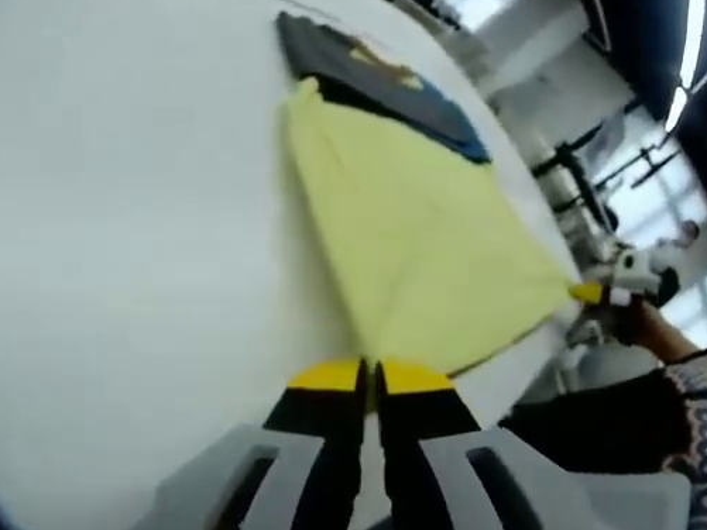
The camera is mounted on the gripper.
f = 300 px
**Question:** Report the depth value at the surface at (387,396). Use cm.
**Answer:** 8.7 centimeters

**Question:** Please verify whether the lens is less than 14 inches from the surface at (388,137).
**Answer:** yep

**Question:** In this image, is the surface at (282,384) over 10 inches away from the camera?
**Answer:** nope

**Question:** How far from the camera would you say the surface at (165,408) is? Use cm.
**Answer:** 9.1 centimeters

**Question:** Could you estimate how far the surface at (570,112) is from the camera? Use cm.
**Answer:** 313.8 centimeters

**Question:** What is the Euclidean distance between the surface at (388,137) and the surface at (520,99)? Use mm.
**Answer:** 4954 millimeters

